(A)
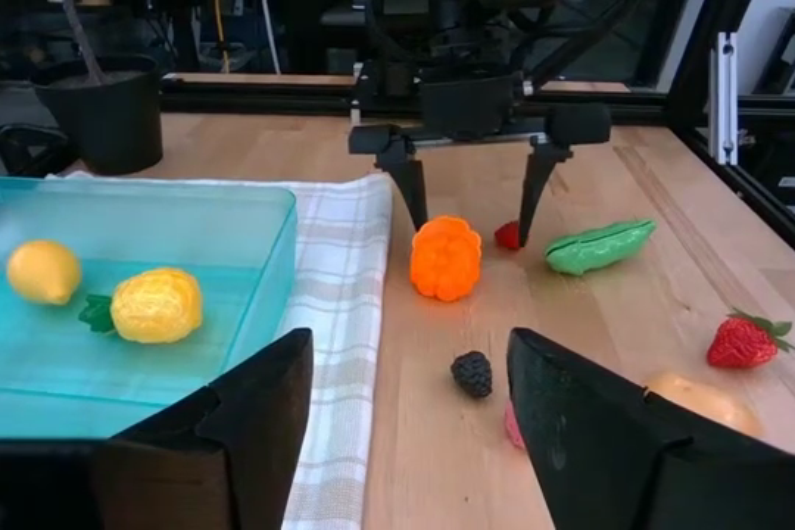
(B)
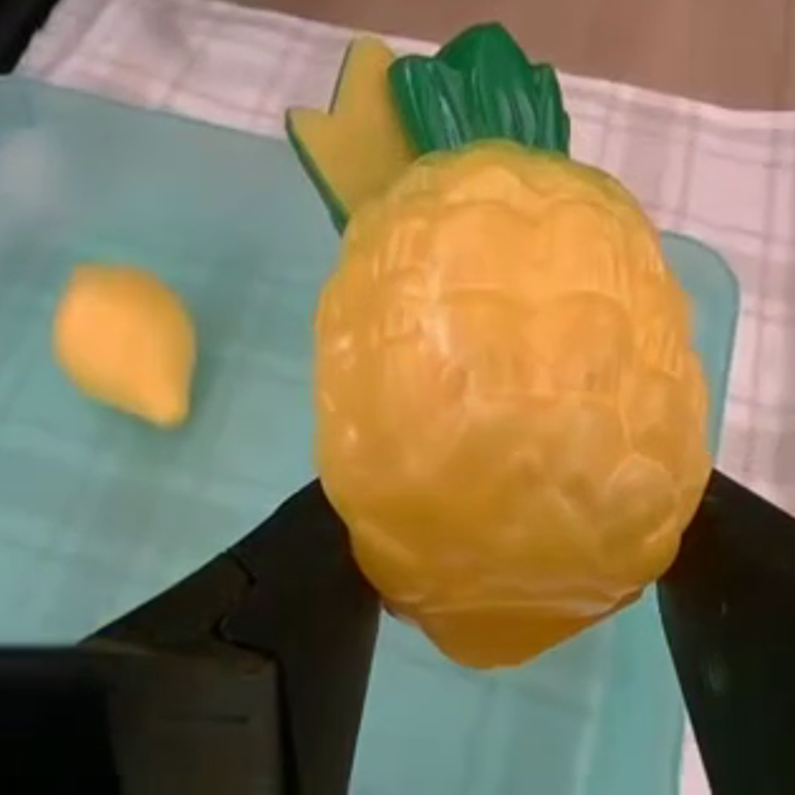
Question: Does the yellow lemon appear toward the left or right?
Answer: left

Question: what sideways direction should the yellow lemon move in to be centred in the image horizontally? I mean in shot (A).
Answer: right

